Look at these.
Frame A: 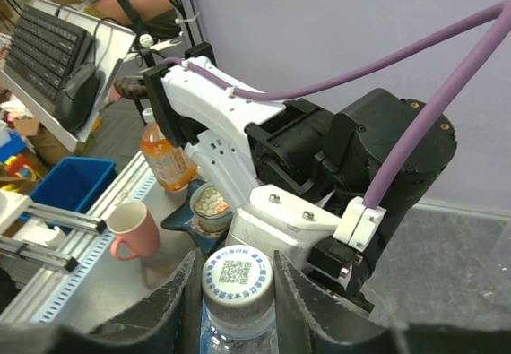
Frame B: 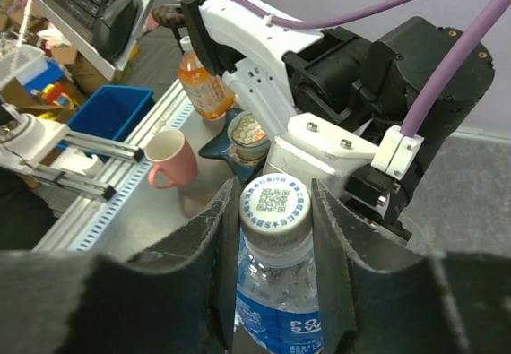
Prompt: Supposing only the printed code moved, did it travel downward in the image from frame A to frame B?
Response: No.

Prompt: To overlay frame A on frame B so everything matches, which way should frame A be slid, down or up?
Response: Up.

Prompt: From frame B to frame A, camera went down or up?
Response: Up.

